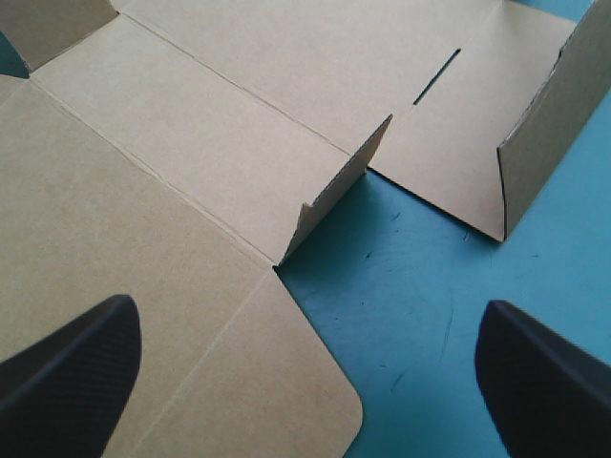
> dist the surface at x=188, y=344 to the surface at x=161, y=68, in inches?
9.0 in
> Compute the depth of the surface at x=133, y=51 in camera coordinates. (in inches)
16.0 in
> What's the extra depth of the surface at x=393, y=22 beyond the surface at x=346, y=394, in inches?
3.9 in
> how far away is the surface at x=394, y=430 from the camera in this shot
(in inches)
10.5 in
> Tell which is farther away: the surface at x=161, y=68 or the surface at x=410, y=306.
the surface at x=161, y=68
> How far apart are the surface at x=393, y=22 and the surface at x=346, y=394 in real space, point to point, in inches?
10.9 in
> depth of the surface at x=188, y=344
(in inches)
11.8 in
